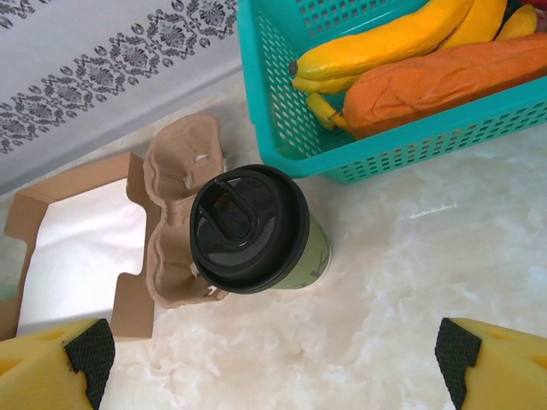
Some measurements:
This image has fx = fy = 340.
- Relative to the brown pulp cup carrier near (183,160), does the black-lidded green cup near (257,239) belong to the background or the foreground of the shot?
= the foreground
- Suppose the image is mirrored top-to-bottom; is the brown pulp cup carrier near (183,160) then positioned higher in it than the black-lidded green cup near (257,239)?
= no
